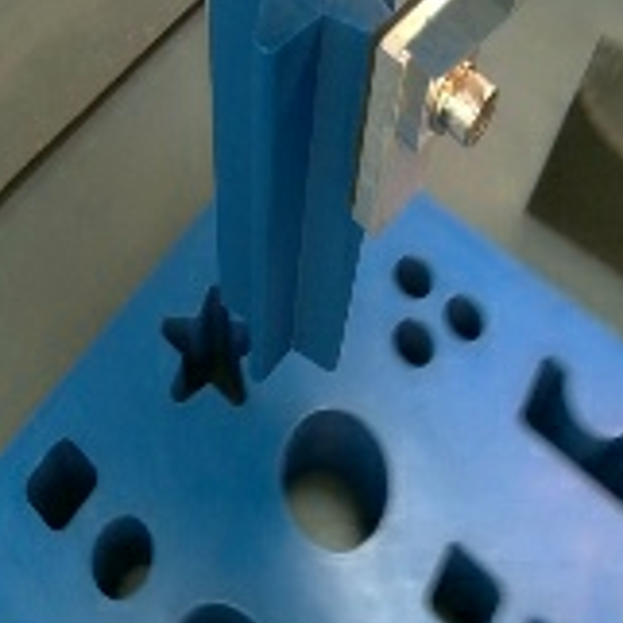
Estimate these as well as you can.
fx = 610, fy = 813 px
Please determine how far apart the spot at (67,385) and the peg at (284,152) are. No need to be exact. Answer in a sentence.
The real-world distance between the spot at (67,385) and the peg at (284,152) is approximately 16 centimeters.
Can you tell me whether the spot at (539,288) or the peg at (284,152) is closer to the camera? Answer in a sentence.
Checking the spot at (539,288) against the peg at (284,152), the one with less depth is the peg at (284,152).
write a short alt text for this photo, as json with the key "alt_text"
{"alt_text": "a blue star-shaped peg held by a metal gripper above a blue board with holes of different shapes"}
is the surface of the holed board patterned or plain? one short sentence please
it's a plain, smooth blue with a slight sheen and no printed pattern.
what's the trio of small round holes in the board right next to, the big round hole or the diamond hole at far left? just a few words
the big round hole
